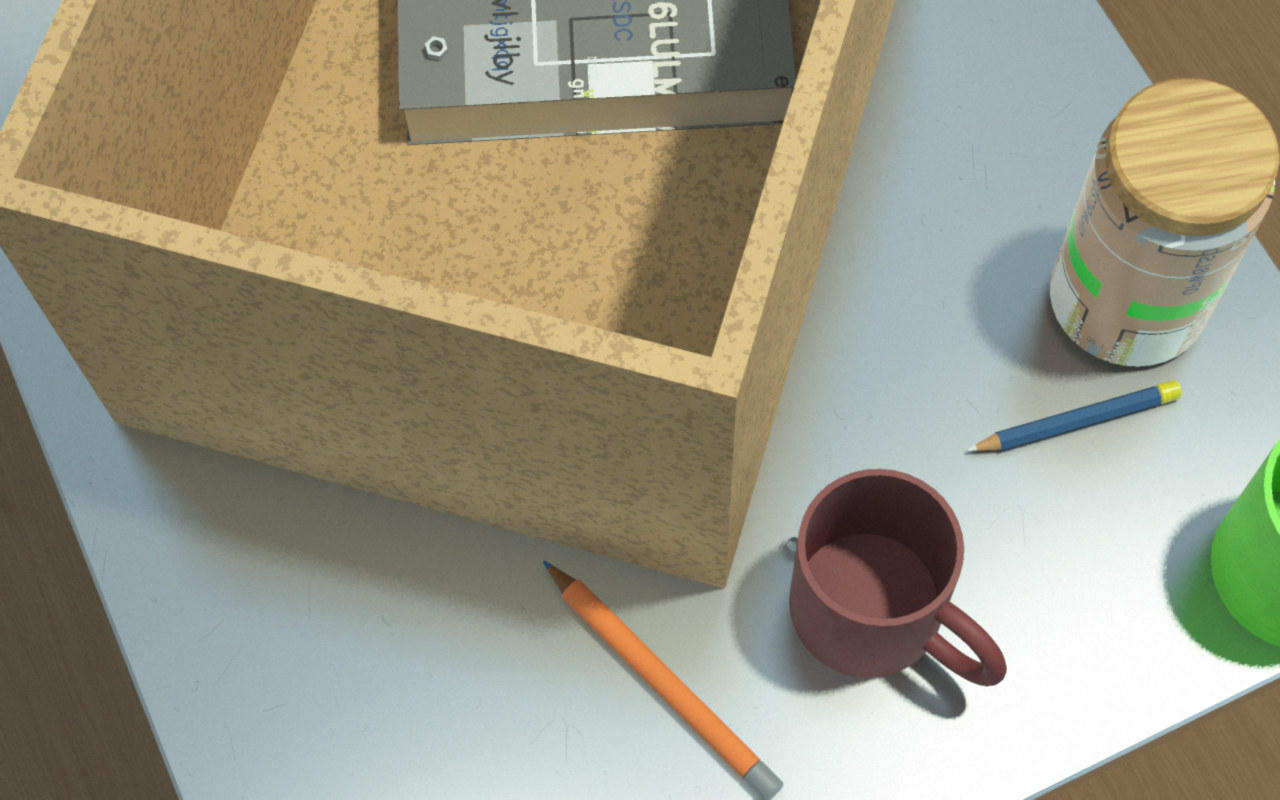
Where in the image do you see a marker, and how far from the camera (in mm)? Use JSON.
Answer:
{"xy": [667, 684], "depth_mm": 920}

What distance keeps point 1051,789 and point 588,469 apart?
252 mm

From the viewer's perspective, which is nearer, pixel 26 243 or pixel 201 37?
pixel 26 243

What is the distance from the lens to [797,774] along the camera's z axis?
91.4 centimetres

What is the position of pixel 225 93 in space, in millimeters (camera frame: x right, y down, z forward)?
(-196, -145, 982)

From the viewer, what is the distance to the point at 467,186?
103.0cm

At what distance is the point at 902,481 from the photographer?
0.887 m

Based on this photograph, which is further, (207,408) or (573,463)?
(207,408)

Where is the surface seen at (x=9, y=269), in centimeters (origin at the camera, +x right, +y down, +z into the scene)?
(-30.9, -6.4, 102.0)

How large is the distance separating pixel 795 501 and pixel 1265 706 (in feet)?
2.500

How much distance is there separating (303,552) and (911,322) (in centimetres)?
30.8

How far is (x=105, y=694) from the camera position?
1.604 m

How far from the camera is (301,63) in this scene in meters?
1.060

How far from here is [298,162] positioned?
3.404 feet

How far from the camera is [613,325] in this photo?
3.277 ft

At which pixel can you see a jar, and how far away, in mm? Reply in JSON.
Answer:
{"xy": [1163, 220], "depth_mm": 862}

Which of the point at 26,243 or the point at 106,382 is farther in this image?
the point at 106,382

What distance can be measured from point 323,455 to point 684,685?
0.633ft

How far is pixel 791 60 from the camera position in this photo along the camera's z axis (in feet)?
3.330
